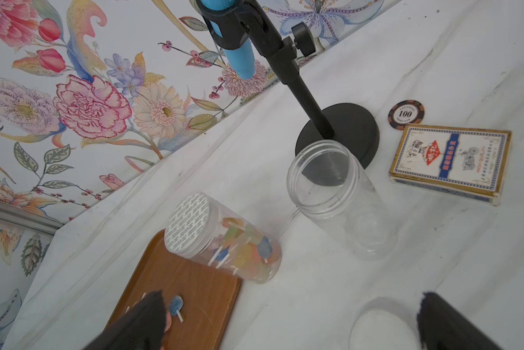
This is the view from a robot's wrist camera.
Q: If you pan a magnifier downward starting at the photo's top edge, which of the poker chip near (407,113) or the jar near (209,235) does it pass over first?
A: The poker chip.
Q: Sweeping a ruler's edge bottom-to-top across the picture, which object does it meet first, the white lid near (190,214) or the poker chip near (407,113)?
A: The white lid.
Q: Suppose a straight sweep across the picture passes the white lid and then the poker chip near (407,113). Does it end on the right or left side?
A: Right.
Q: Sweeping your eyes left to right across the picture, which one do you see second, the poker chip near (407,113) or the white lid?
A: The poker chip.
